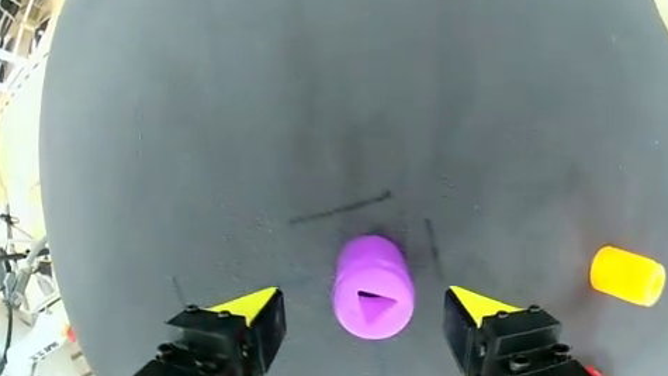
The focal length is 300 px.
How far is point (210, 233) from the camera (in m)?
0.151
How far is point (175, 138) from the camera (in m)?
0.150
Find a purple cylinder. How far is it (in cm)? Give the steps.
Position in the image: (370, 285)
Edge pixels: (332, 287), (414, 287)
Size in pixels = 414 - 332 = 82 px
Physical size ~ 2.9 cm
Depth = focal length * physical size / size in pixels = 300 * 2.9 / 82 = 10.6 cm
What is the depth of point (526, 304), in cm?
15.5
